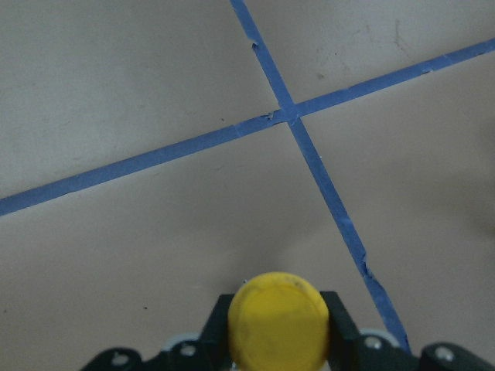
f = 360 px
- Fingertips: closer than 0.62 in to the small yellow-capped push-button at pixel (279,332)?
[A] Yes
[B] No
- [B]
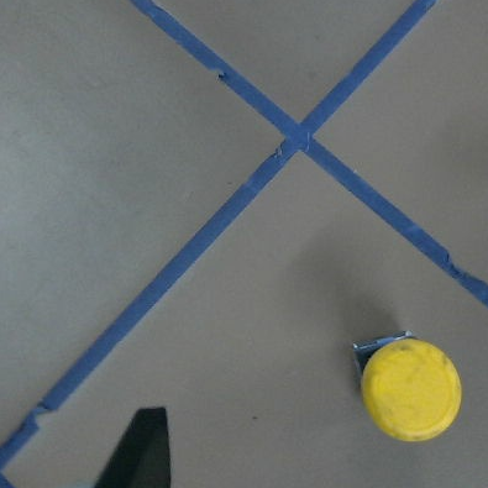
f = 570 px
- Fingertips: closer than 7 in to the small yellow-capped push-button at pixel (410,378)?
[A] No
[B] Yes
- [B]
